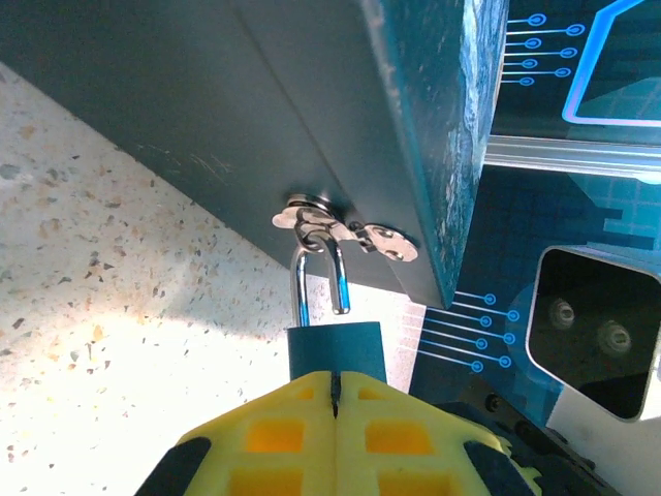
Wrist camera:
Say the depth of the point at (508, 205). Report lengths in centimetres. 68.0
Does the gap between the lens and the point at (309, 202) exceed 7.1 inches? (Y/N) N
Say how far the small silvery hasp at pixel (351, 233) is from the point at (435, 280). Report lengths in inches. 1.4
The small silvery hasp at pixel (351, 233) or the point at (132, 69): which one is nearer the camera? point at (132, 69)
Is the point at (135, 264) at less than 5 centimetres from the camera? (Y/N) N
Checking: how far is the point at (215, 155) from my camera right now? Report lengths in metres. 0.084
